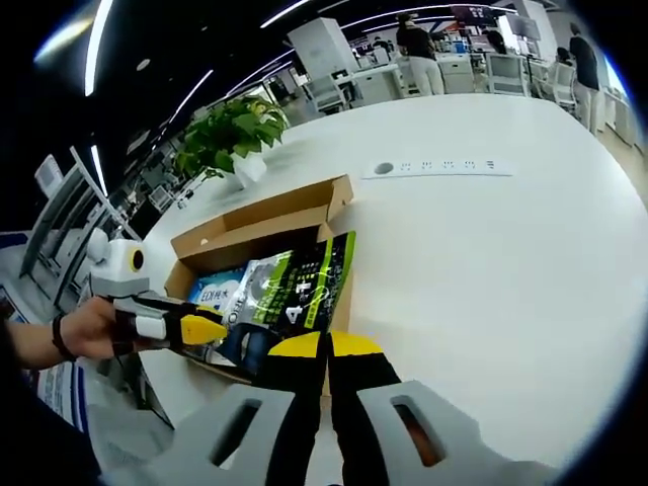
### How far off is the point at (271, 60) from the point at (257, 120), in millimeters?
Approx. 6012 millimeters

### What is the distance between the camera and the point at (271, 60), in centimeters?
Approx. 418.4 centimeters

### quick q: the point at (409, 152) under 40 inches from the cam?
Yep

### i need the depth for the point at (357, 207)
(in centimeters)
Approx. 34.9 centimeters

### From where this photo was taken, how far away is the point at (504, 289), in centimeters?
Approx. 16.0 centimeters

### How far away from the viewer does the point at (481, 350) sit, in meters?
Approx. 0.137 meters

